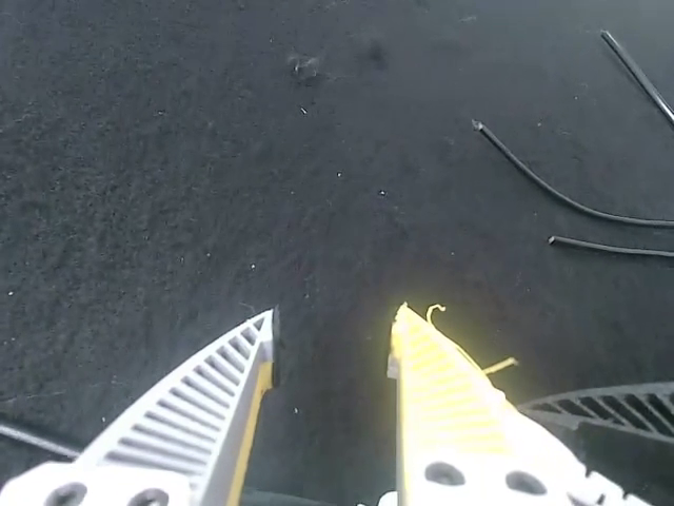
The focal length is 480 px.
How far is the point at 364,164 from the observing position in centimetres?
24.8

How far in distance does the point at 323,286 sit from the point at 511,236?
104mm

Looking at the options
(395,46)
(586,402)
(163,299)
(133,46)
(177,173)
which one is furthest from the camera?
(395,46)

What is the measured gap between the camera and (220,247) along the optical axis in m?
0.207

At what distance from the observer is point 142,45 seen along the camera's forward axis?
0.850 ft

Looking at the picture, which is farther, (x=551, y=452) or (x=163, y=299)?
(x=163, y=299)

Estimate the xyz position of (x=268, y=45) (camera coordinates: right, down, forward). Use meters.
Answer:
(-0.033, -0.116, 0.278)

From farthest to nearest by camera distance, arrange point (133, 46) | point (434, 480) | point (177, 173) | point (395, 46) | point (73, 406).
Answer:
point (395, 46), point (133, 46), point (177, 173), point (73, 406), point (434, 480)

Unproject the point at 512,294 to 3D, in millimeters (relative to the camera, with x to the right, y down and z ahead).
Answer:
(88, 23, 227)

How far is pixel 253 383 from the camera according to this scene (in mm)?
102

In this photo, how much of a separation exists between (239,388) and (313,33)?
0.252m

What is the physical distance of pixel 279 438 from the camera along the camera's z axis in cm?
17.5

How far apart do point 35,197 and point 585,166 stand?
0.937ft

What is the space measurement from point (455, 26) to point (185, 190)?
0.221 meters

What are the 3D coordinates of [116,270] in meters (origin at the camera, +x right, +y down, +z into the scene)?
(-0.084, 0.010, 0.193)

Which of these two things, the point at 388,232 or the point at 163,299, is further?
the point at 388,232

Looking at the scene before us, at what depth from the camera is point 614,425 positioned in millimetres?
105

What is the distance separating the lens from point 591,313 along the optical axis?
0.229 m

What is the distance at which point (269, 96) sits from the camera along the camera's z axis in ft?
0.845

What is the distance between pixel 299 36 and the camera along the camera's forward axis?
0.288 m

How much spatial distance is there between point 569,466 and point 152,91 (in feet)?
0.787

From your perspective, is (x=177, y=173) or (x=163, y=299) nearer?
(x=163, y=299)

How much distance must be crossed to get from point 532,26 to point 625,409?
1.028 feet
